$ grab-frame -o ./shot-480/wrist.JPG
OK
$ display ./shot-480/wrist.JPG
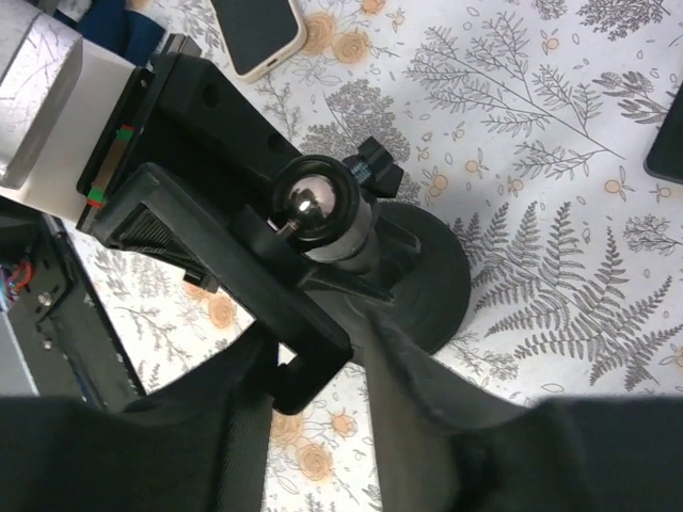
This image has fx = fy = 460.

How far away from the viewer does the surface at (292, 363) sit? Roughly 114 millimeters.
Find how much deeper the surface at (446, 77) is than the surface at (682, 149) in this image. Roughly 71 millimeters.
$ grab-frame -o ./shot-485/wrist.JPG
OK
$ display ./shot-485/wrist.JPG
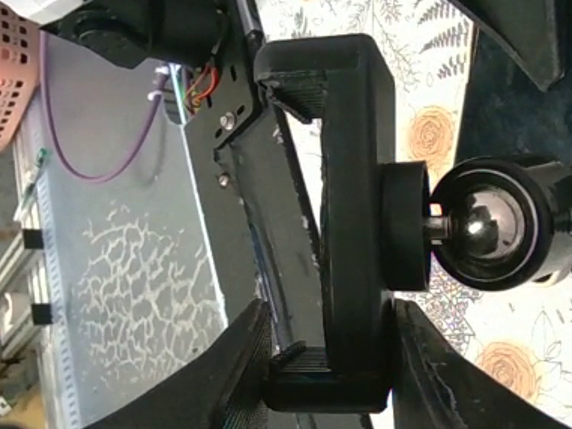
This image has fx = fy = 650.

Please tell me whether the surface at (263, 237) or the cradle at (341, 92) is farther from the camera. The surface at (263, 237).
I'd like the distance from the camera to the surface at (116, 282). Roughly 719 millimeters.
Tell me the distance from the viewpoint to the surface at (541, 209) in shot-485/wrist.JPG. Roughly 136 millimeters.
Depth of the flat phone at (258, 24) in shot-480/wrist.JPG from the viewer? Roughly 413 millimeters.
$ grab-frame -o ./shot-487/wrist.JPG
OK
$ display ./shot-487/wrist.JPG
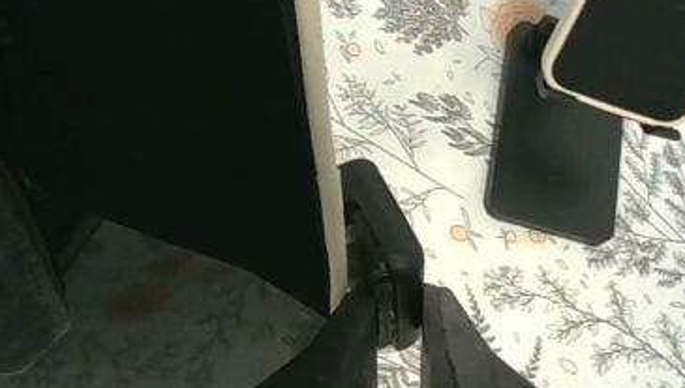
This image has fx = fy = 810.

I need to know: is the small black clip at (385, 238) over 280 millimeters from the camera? No.
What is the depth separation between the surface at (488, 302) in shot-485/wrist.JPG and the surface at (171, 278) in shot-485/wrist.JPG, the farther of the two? Roughly 271 millimeters.
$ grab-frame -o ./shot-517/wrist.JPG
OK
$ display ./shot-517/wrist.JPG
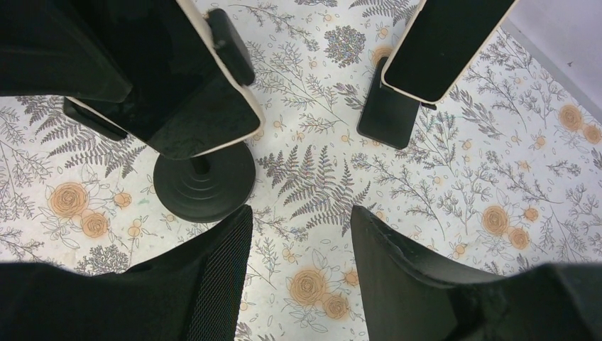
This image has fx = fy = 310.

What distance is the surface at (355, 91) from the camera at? Roughly 408 millimeters.
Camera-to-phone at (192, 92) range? Roughly 165 millimeters.
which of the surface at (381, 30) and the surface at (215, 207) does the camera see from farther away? The surface at (381, 30).
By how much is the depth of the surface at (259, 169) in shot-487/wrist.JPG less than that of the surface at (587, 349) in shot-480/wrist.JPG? 176 millimeters.
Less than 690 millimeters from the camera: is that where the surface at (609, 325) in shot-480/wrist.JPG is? Yes.
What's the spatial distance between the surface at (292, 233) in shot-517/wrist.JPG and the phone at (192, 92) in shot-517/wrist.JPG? Roughly 240 millimeters.
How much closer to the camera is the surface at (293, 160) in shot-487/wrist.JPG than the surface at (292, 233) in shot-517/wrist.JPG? 263 millimeters.
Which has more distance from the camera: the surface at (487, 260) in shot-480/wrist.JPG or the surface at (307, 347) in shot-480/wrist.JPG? The surface at (487, 260) in shot-480/wrist.JPG.
